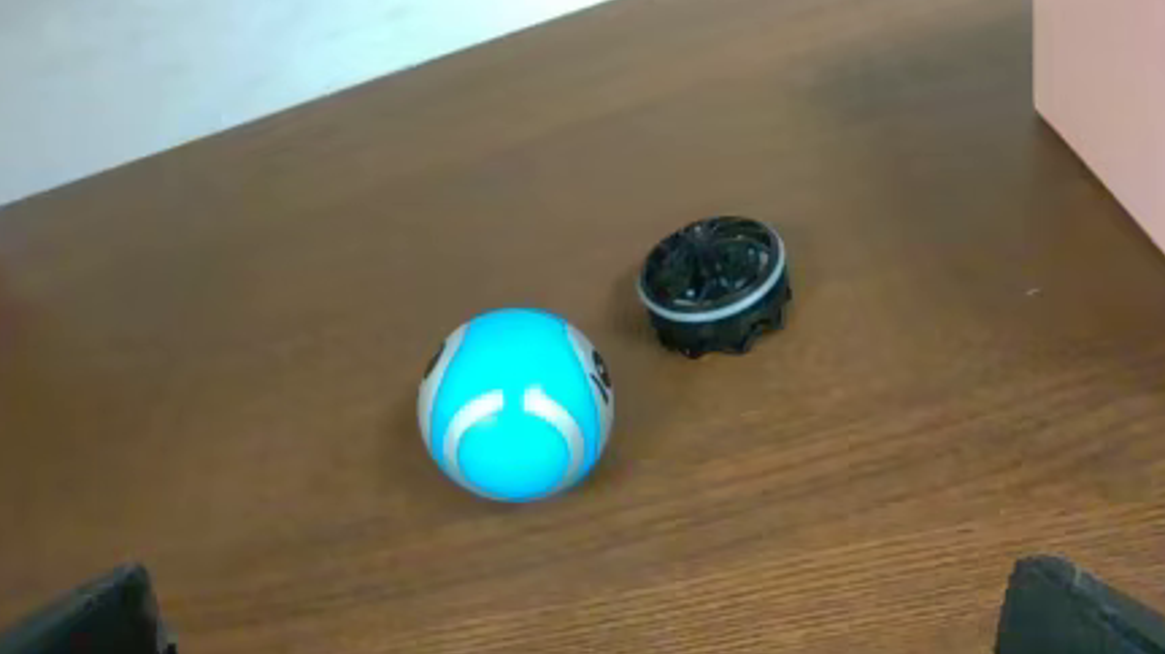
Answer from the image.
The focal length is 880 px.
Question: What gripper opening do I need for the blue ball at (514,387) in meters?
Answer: Approximately 0.057m.

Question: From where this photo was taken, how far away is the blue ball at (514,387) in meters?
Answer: Approximately 0.251m.

